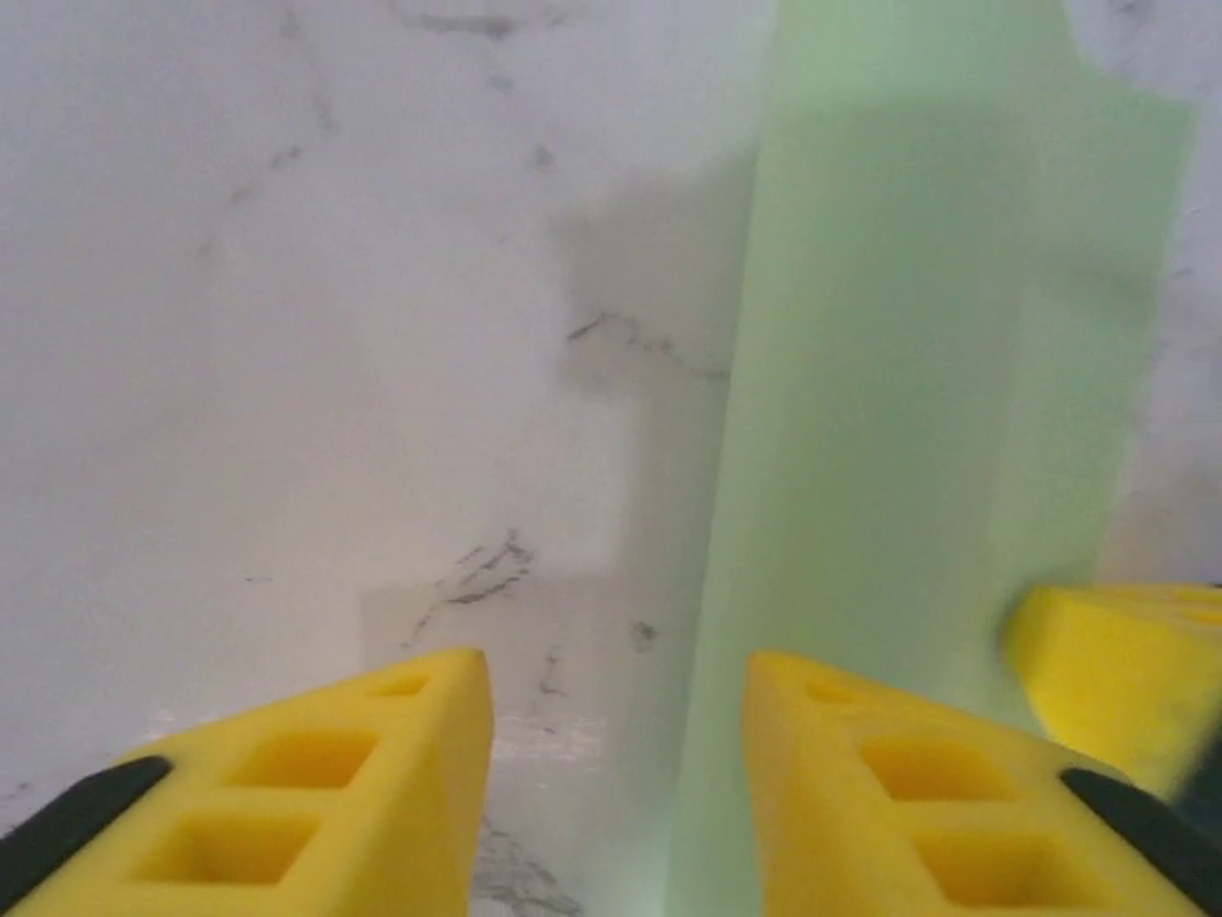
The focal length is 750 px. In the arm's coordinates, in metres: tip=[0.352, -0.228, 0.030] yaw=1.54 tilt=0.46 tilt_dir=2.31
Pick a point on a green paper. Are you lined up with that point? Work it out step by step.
Green paper: at (965, 191)
Spot straight below the gripper: (576, 629)
Offset right in the image ≈ 0.062 m
Offset up in the image ≈ 0.065 m
Image right, in the arm's axes = (cos(yaw), sin(yaw)) = (cos(1.54), sin(1.54)) = (0.031, 1.000)
Image up, in the arm's axes = (-sin(yaw), cos(yaw)) = (-1.000, 0.031)
Move = offset right * image right + offset up * image up = 0.062 * (0.031, 1.000) + 0.065 * (-1.000, 0.031) = (-0.063, 0.064) m
New position = tip + move = (0.352, -0.228) + (-0.063, 0.064) = (0.289, -0.164) m
Distance to move = sqrt((-0.063)^2 + 0.064^2) = 0.090 m
Lined up (within 0.02 m)? 0.090 >= 0.02, so no
